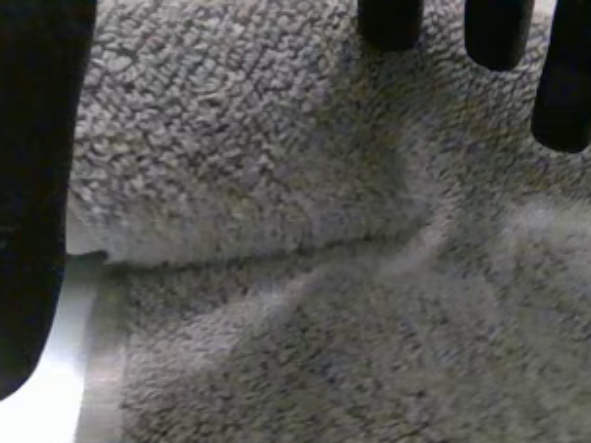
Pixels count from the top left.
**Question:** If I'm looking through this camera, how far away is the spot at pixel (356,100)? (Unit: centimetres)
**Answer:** 18.5 cm

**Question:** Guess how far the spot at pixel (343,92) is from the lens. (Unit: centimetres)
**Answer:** 18.4 cm

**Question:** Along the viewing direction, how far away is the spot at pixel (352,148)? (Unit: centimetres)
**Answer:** 18.4 cm

